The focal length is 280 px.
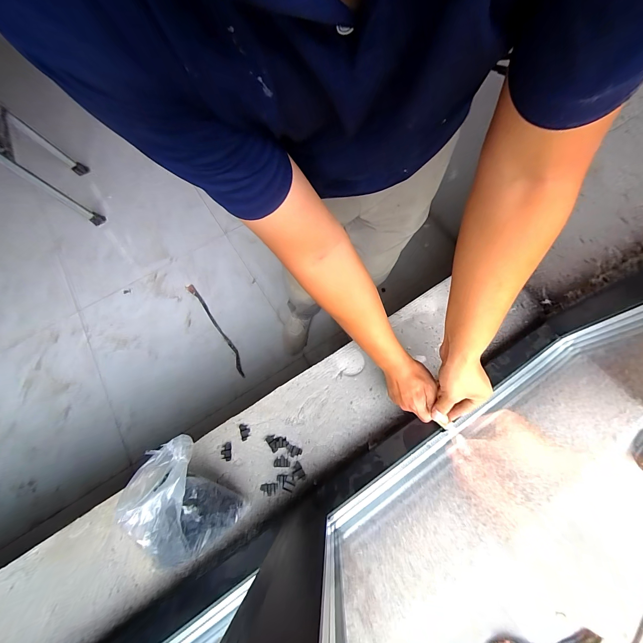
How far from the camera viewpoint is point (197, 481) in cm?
49.3

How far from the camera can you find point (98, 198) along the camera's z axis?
5.582 ft

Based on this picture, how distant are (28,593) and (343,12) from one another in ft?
3.013

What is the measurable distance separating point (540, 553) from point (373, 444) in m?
1.604

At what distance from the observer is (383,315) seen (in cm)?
46.1

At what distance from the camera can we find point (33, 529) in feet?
3.408

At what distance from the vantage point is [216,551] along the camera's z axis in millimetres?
510

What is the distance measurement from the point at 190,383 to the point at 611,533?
2241 millimetres

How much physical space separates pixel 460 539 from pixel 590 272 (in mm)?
536

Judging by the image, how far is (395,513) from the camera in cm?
51.5

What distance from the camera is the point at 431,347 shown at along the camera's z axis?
2.050ft

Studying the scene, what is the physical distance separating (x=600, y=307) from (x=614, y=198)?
7.22 inches

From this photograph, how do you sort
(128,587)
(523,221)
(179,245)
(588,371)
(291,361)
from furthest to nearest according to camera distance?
(179,245)
(291,361)
(588,371)
(128,587)
(523,221)

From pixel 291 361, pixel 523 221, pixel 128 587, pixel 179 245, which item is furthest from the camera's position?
pixel 179 245

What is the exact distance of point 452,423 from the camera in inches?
19.35

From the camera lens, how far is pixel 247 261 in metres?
1.457

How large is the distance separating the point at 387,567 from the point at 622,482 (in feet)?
6.141

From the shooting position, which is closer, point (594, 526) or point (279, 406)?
point (279, 406)

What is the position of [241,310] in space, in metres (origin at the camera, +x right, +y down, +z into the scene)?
(-0.382, -0.054, 1.359)

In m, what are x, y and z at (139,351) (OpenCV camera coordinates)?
(-0.847, 0.140, 1.314)

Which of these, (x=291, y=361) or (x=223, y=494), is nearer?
(x=223, y=494)

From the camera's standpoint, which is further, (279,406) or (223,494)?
(279,406)

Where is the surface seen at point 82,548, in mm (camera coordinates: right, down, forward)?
(-436, 414, 516)
